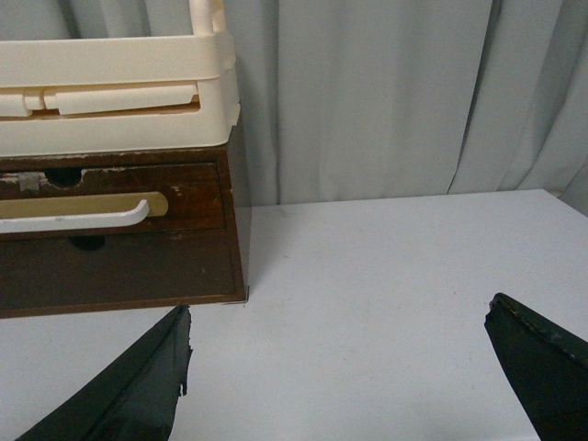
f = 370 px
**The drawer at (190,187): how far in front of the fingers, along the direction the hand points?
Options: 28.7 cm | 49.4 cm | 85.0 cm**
28.7 cm

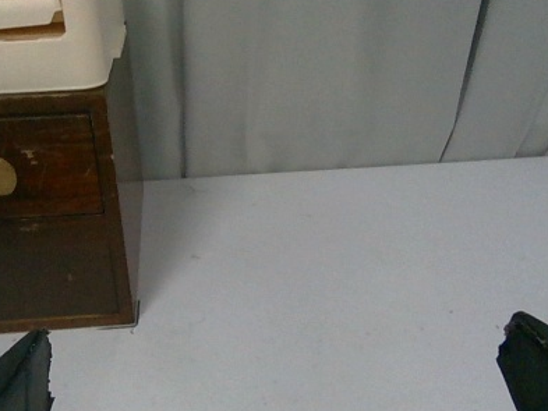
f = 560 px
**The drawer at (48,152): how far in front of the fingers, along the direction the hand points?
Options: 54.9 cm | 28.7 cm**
28.7 cm

